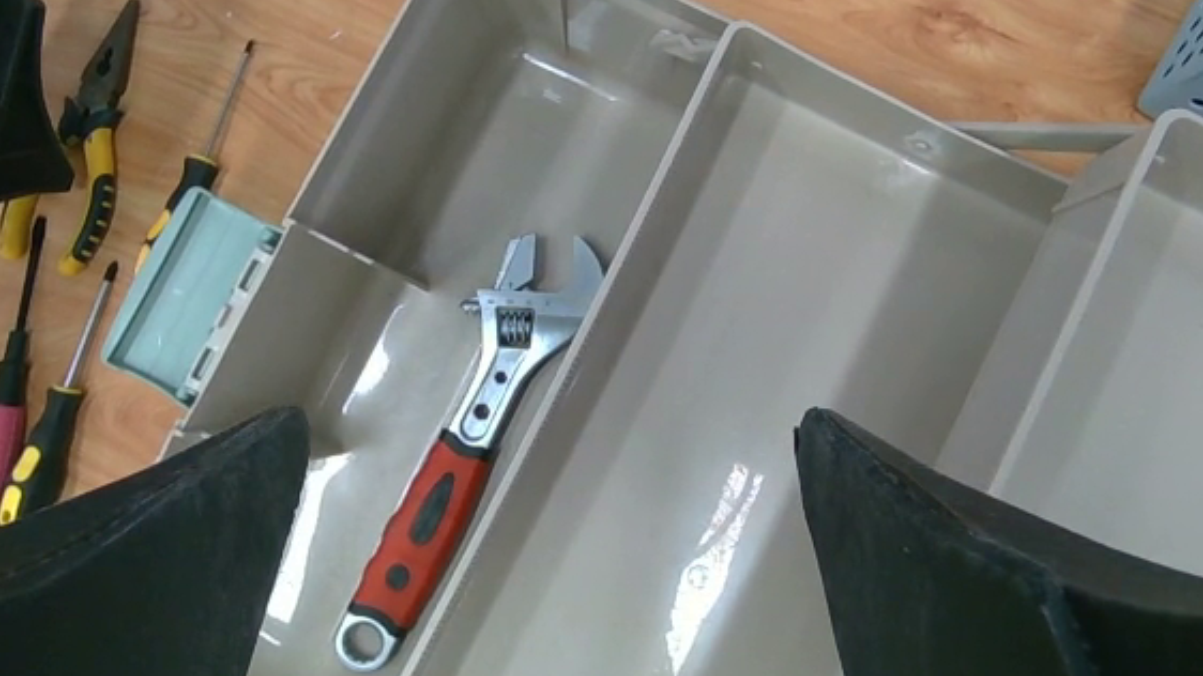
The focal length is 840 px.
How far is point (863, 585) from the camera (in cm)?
11.6
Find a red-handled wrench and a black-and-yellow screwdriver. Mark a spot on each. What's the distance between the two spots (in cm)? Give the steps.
Red-handled wrench: at (527, 326), depth ≈ 44.4 cm
Black-and-yellow screwdriver: at (41, 467), depth ≈ 44.4 cm
Gap in the image plane ≈ 27.3 cm
Depth gap = 44.4 − 44.4 = 0.0 cm
Straight-line distance = √(gap in the image plane² + depth gap²) = √(27.3² + 0.0²) = 27.3 cm
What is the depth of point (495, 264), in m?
0.46
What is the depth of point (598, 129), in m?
0.46
